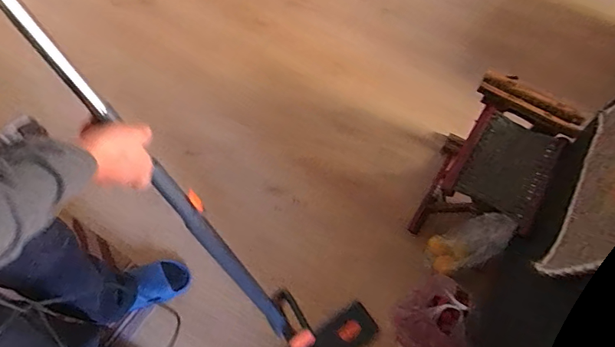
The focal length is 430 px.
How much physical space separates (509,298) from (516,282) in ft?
0.141

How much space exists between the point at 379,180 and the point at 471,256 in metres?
0.371

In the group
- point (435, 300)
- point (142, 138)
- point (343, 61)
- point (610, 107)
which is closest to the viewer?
point (142, 138)

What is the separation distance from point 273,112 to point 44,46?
1054 millimetres

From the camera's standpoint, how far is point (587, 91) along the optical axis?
63.93 inches

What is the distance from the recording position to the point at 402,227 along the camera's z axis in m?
1.317

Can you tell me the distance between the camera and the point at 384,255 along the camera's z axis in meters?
1.264

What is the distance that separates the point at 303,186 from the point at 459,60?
2.771 feet

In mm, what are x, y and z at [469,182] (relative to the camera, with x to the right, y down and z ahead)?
(436, 24, 1156)

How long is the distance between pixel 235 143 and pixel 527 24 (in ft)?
4.164

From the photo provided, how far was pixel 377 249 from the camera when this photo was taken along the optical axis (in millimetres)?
1274

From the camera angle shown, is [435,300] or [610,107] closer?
[610,107]

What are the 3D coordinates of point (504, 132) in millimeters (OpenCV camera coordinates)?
(536, -112, 1173)

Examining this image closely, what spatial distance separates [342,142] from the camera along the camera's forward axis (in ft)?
4.785

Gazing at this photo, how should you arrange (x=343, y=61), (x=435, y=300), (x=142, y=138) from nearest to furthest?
(x=142, y=138) < (x=435, y=300) < (x=343, y=61)

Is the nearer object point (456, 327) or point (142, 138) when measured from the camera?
point (142, 138)

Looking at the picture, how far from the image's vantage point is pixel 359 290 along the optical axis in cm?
120.2

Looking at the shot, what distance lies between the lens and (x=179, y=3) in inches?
68.95

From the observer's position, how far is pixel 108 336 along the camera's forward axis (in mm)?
1134

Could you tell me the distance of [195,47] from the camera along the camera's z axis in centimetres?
166.2

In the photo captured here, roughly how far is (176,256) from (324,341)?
0.477 m

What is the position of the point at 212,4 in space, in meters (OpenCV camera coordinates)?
(-0.387, -0.685, 1.744)
